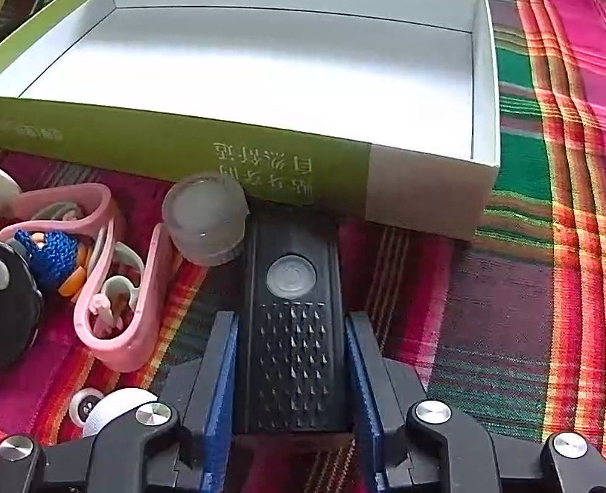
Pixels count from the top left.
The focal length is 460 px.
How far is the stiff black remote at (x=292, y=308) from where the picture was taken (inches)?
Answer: About 4.5 in.
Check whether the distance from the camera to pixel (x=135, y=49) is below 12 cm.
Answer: No
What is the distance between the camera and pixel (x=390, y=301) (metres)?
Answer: I'd estimate 0.137 m.
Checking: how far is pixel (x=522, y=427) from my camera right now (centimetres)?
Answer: Looks like 11.1 cm.
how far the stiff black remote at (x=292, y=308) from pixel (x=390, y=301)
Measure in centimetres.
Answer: About 3.7 cm, straight-line.
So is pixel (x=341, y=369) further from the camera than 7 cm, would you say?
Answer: Yes
